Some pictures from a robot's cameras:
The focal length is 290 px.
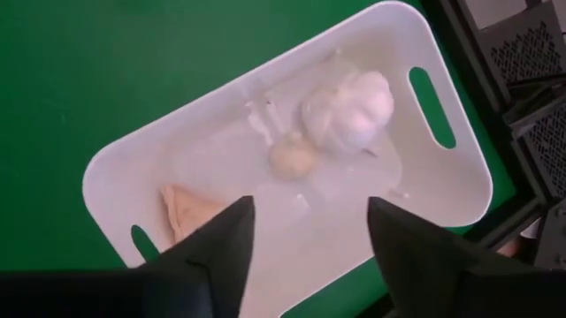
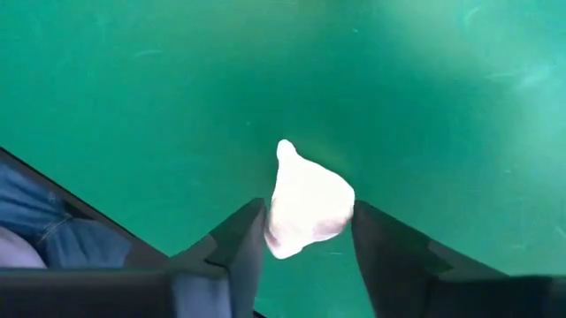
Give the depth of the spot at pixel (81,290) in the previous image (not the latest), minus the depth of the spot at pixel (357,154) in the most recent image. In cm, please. -7
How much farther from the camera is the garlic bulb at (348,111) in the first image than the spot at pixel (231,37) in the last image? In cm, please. 8
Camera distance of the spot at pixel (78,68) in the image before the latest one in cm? 20
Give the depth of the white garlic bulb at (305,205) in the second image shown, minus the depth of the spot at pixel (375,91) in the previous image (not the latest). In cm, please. -7
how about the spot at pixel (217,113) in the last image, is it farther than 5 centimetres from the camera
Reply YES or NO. YES
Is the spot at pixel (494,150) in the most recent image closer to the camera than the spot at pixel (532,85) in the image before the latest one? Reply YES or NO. YES
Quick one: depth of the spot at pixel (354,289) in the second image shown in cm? 14
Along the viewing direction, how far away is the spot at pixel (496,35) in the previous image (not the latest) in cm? 24
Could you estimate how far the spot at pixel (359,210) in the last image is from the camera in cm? 10
